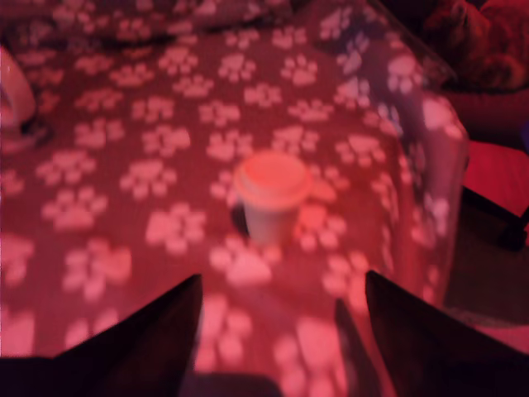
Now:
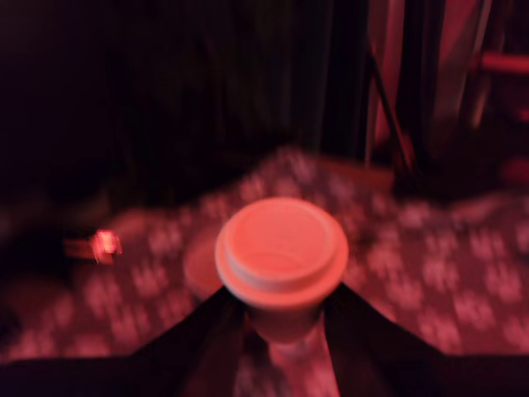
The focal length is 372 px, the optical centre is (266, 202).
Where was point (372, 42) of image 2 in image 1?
out of view
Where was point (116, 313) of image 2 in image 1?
out of view
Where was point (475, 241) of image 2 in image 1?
[279, 31]
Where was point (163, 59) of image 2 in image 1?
out of view
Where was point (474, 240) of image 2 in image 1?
[278, 30]
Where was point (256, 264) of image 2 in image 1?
moved
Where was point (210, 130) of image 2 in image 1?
out of view
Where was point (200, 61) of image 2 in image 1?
out of view
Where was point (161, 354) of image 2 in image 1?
on the gripper
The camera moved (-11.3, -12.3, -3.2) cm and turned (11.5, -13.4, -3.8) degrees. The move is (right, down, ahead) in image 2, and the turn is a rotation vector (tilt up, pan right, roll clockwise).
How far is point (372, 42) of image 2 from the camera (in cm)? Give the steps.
Same point in image 1: out of view, so can't triangulate
Depth ≈ 98.7 cm
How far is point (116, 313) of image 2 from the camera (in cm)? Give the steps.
Same point in image 1: out of view, so can't triangulate
Depth ≈ 35.7 cm
